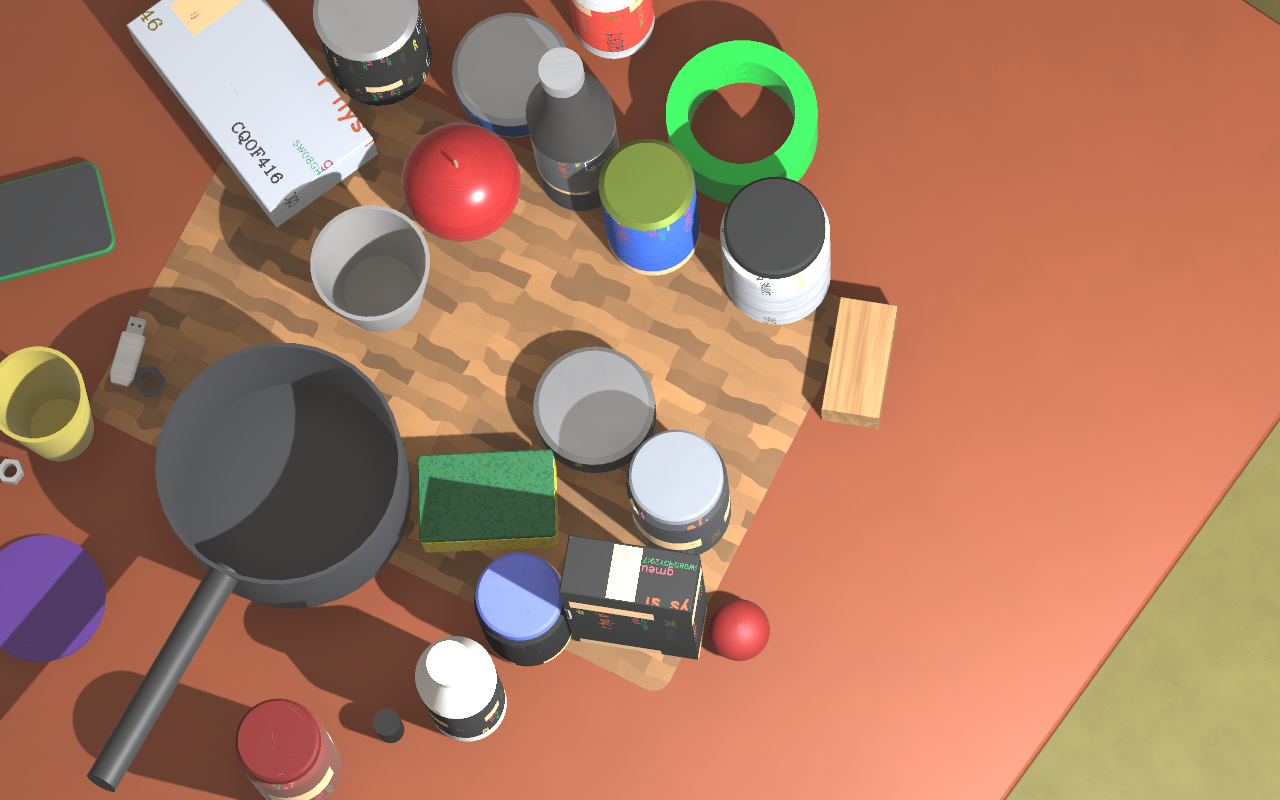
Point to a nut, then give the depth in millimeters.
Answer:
[16, 476], 3123 millimeters

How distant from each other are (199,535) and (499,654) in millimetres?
231

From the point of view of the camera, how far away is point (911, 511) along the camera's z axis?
3096 mm

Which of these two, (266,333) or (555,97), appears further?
(266,333)

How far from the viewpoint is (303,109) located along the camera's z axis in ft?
10.321

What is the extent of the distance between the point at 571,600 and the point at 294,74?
1.529 ft

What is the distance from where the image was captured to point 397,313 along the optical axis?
3067mm

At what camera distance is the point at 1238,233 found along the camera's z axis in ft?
10.284

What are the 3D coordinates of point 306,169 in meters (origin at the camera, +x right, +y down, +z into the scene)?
(-0.236, -0.163, 3.135)

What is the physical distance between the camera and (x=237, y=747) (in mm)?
2955

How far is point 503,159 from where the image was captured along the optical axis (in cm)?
310.5

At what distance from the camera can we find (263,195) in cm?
313.2

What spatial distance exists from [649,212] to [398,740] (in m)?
0.406

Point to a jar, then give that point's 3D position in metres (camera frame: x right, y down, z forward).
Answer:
[522, 609], at (-0.079, 0.141, 2.990)

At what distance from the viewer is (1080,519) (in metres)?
3.089

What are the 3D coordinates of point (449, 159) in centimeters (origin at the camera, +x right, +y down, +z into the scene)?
(-13.3, -16.8, 309.3)
